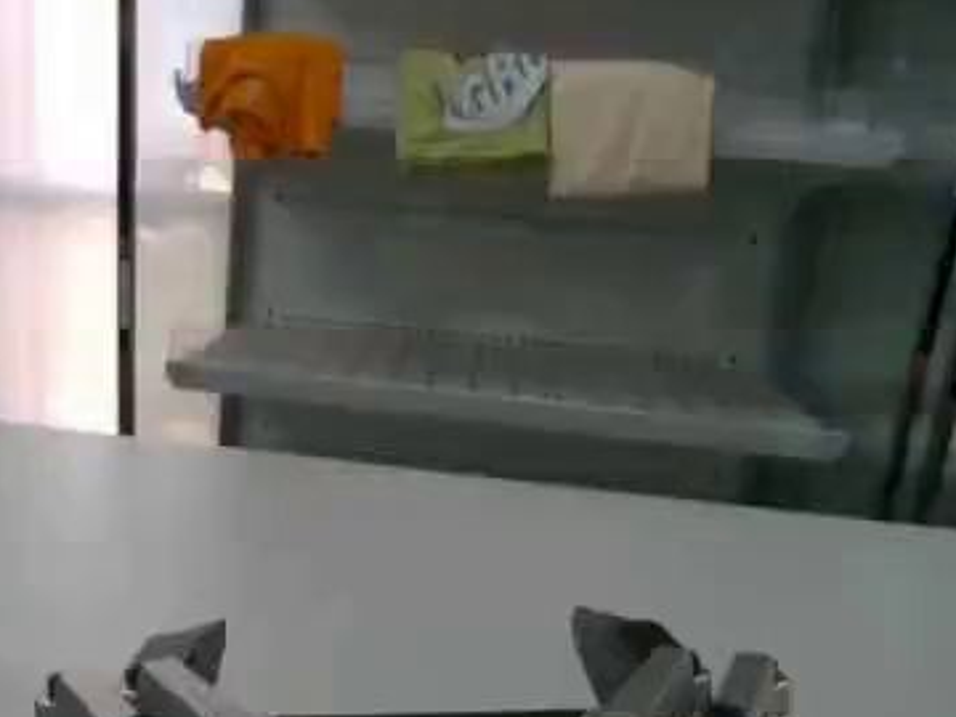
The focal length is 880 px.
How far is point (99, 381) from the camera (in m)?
1.904
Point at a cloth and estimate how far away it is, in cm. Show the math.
Position in the image: (630, 107)
Edge pixels: (553, 128), (710, 128)
Span in pixels = 710 - 553 = 157 px
True span: about 18.6 cm
Depth = focal length * true span / span in pixels = 880 * 18.6 / 157 = 104.3 cm
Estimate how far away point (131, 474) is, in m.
0.596
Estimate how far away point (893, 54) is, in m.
1.197
